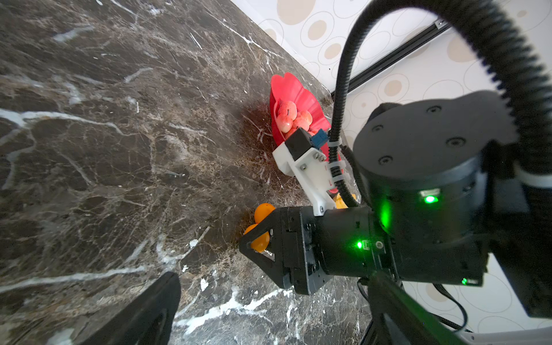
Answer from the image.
Input: What is the true 3D distance from the spot at pixel (228, 140) to the spot at pixel (311, 321) in meters? Round it. Just the number.
Output: 0.28
Input: Not the pixel distance, the real one: how far is the spot at pixel (153, 15) from the spot at pixel (380, 235) in meters? Round it. Just the number.
Output: 0.36
Input: Camera-to-spot at pixel (182, 86) range in meters? Round it. Just the number.
Output: 0.26
Input: Measured from the camera, is the spot at pixel (307, 76) farther than the spot at pixel (153, 15)? (Y/N)
Output: Y.
Input: Is the spot at pixel (228, 140) nearer to the point the photo was taken from than the spot at pixel (380, 235)? (Y/N)
Output: N.
Input: Can you see whether the spot at pixel (448, 90) or the spot at pixel (311, 321) is farther from the camera?
Output: spot at pixel (448, 90)
Input: How far is the spot at pixel (448, 90) to the spot at pixel (182, 86) in meters? Round it. Just the number.
Output: 0.82
